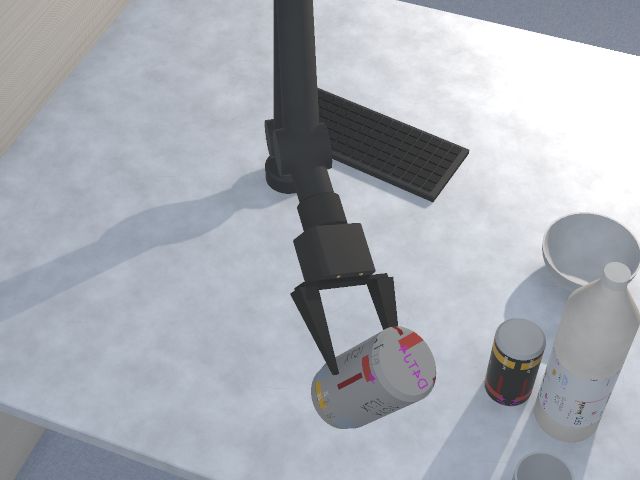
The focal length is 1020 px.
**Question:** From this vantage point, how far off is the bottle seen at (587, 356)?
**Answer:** The estimated depth of the bottle seen at (587, 356) from the camera is 1.21 metres.

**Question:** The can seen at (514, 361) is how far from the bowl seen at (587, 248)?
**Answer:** The Euclidean distance from the bowl seen at (587, 248) to the can seen at (514, 361) measures 0.33 metres.

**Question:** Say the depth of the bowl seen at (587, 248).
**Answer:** By my estimate, the bowl seen at (587, 248) is 1.57 metres from the camera.

